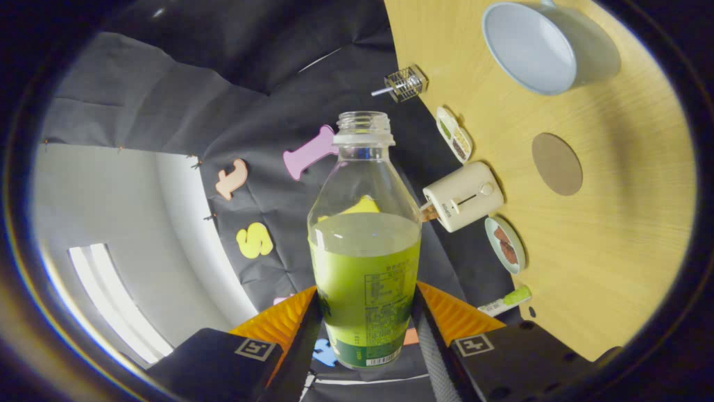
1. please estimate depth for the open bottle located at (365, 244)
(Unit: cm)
The depth is 9.9 cm.
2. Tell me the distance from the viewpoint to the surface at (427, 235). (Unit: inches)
The surface at (427, 235) sits about 30.4 in away.
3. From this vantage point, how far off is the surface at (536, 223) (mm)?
Somewhere near 388 mm.
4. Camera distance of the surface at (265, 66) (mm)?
It's roughly 742 mm from the lens.
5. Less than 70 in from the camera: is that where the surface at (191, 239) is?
yes
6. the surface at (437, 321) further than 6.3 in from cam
no
